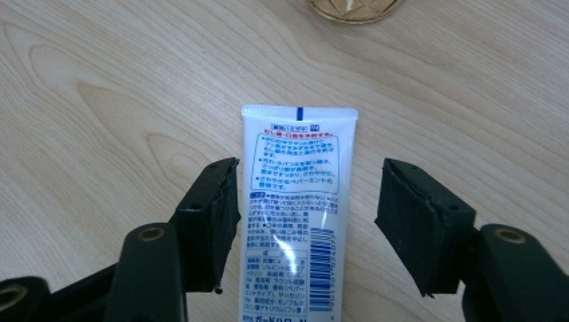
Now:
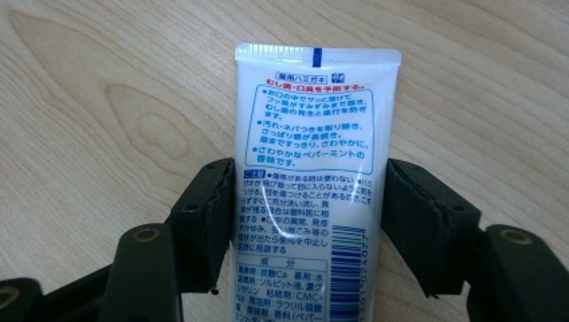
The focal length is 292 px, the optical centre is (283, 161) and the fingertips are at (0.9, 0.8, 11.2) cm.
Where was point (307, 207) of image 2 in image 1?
[294, 216]
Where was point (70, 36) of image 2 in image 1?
[121, 100]
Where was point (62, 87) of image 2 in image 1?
[114, 136]
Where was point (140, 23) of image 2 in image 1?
[172, 90]
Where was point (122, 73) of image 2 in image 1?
[159, 125]
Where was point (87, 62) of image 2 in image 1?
[134, 118]
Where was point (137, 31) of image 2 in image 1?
[170, 96]
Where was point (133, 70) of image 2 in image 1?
[167, 123]
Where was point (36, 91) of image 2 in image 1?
[95, 139]
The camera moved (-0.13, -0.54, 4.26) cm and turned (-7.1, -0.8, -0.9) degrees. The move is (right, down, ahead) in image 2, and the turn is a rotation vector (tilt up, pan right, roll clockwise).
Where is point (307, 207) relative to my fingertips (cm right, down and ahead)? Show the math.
Match in image 1: (294, 216)
Lens distortion: small
Without the rotation = (294, 216) rotated by (7.1, 0.8, 0.9) degrees = (297, 179)
Shift in y = 179 - 207 = -28 px
Pixels from centre = 179 - 161 = 18 px
Depth = (focal length * move down - pixels from centre * move ahead) / shift = (292 * (-0.54) - 18 * 4.26) / (-28) = (-157.68 - 76.68) / (-28) = -234.36 / (-28) = 8.4 cm
Right of the camera = (x - centre x) * depth / focal length = (307 - 283) * 8.4 / 292 = 0.7 cm
Down from the camera = (y - centre y) * depth / focal length = (207 - 161) * 8.4 / 292 = 1.3 cm
From the fingertips = (right, down, depth) - fingertips = (0.7, 1.3, 8.4) - (0.9, 0.8, 11.2) = (-0.2, 0.5, -2.8) cm
Between the fingers? maybe
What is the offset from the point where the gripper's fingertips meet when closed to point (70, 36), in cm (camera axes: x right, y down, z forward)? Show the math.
Match in image 1: (121, 100)
Lens distortion: small
Without the rotation = (121, 100) rotated by (7.1, 0.8, 0.9) degrees = (122, 59)
Shift in x = 122 - 70 = 52 px
Pixels from centre = 122 - 283 = -161 px
Depth = (focal length * move right - pixels from centre * move ahead) / shift = (292 * (-0.13) - (-161) * 4.26) / 52 = (-37.96 - (-685.86)) / 52 = 647.9 / 52 = 12.5 cm
Right of the camera = (x - centre x) * depth / focal length = (70 - 283) * 12.5 / 292 = -9.1 cm
Down from the camera = (y - centre y) * depth / focal length = (36 - 161) * 12.5 / 292 = -5.4 cm
From the fingertips = (right, down, depth) - fingertips = (-9.1, -5.4, 12.5) - (0.9, 0.8, 11.2) = (-10.0, -6.2, 1.3) cm
Between the fingers? no
